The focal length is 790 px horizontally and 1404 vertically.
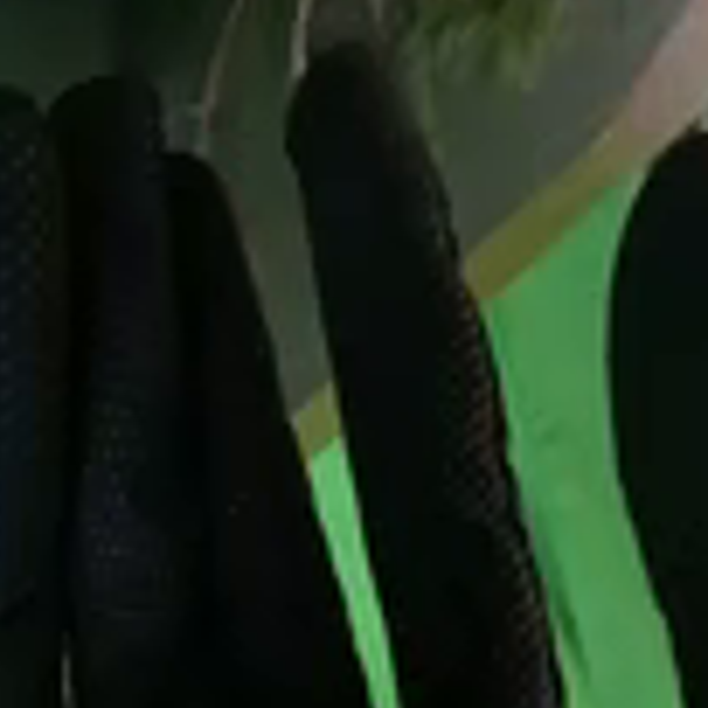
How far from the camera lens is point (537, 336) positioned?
1433 mm

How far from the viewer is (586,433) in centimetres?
139.4

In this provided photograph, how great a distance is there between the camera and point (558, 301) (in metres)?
1.419

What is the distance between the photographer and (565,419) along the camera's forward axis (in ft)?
4.622
